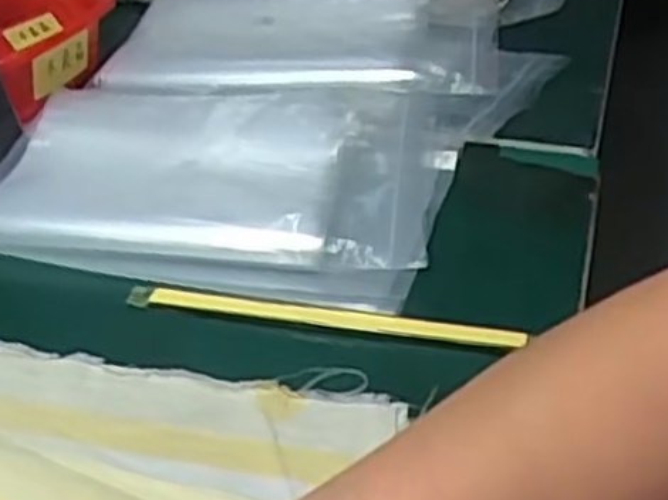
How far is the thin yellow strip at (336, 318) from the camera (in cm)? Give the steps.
Endpoints: (147, 296), (527, 341)
Real size ≈ 17.9 cm
Size in pixels = sqrt((527 - 147)^2 + (341 - 296)^2) = 383 px
Focal length ≈ 960 px
Distance from the camera = focal length * real size / size in pixels = 960 * 17.9 / 383 = 44.9 cm
